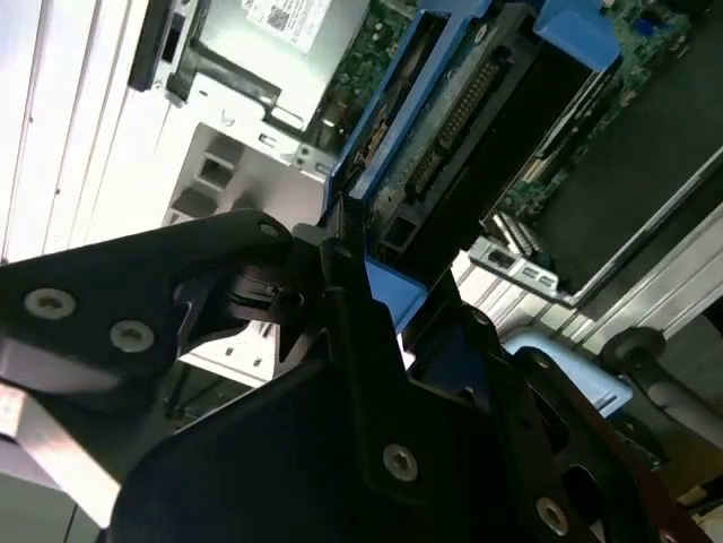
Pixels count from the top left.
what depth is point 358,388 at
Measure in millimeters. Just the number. 73
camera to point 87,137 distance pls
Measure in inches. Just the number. 17
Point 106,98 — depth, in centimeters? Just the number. 42
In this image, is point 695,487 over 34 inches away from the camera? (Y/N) Y
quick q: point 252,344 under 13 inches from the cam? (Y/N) N
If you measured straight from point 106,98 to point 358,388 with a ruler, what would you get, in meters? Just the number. 0.46
